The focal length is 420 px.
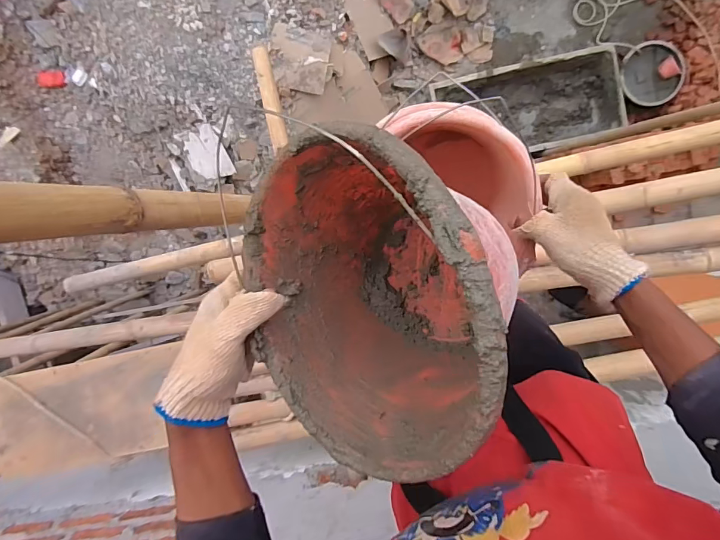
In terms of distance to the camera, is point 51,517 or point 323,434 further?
point 51,517

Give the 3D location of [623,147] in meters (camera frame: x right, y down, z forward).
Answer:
(0.758, -0.352, 1.178)

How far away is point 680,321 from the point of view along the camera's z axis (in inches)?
14.02

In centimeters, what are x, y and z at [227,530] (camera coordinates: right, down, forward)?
(-11.1, 21.8, 36.3)

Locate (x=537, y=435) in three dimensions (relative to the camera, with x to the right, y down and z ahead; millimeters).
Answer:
(188, 175, 446)

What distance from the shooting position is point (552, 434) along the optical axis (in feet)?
1.457

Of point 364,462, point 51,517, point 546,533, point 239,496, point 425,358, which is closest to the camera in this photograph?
point 546,533

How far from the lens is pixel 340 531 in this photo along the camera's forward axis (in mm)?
1142

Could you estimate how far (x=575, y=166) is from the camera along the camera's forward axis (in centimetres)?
117.1

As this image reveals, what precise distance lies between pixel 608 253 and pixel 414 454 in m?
0.255

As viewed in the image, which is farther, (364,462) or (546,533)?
(364,462)

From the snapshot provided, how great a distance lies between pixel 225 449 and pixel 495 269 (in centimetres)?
27.9

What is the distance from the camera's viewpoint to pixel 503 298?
0.325 meters

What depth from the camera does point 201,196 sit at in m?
0.654

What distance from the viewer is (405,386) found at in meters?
0.393

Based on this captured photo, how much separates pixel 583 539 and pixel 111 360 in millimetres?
1445

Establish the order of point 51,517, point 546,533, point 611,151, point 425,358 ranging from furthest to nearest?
point 51,517
point 611,151
point 425,358
point 546,533

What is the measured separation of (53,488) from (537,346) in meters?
1.838

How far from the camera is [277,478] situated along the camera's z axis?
1.403 metres

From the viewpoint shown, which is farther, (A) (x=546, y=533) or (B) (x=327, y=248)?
(B) (x=327, y=248)

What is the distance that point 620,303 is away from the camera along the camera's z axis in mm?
391

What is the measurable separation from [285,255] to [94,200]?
25.6 cm

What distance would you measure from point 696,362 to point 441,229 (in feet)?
0.907
